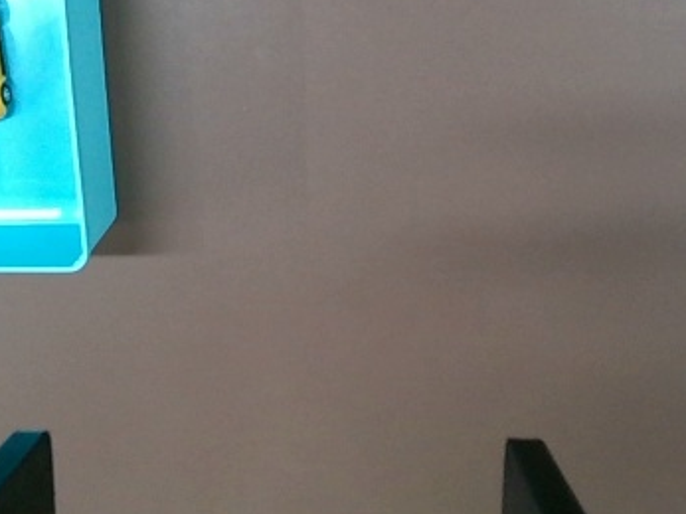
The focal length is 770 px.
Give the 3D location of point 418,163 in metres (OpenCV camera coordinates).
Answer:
(0.061, -0.077, 0.620)

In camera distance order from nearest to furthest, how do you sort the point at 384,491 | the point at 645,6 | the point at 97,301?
1. the point at 645,6
2. the point at 97,301
3. the point at 384,491

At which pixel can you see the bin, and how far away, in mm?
[74, 26], 522 mm

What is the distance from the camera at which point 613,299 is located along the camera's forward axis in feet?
2.137

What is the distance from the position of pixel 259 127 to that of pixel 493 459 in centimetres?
35.6

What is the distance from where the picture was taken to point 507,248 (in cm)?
64.0

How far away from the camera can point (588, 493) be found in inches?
27.74

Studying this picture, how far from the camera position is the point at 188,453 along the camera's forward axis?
699 millimetres

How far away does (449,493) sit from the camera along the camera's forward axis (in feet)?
2.318

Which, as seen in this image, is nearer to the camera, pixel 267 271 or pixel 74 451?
pixel 267 271

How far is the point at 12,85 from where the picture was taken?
0.609 m

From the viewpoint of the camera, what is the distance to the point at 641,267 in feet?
2.110

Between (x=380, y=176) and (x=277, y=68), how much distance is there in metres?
0.121

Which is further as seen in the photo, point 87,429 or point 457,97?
point 87,429

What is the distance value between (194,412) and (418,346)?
20.5 centimetres

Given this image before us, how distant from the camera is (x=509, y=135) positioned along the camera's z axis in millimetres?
613

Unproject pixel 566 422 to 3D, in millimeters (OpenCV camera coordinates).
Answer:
(194, 143, 685)

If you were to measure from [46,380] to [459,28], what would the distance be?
0.465 metres
